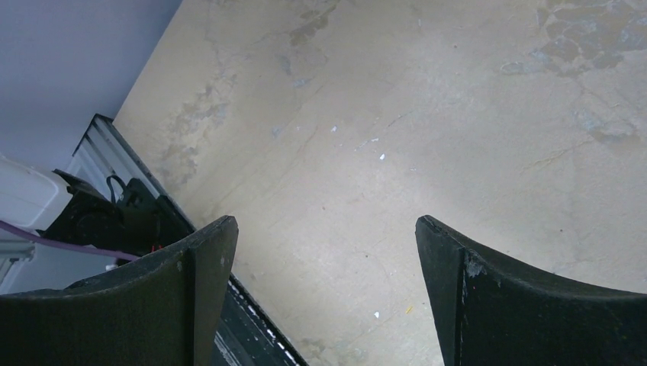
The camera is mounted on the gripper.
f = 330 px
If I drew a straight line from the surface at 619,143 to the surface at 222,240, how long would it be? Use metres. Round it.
0.32 m
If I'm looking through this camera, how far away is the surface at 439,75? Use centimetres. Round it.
Somewhere near 35 cm.
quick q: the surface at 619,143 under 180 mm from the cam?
nope
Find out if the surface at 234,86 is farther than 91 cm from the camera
nope
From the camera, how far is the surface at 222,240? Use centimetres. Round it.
The camera is 13 cm from the surface at 222,240.
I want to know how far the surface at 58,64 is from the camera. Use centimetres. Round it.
Looks like 53 cm.
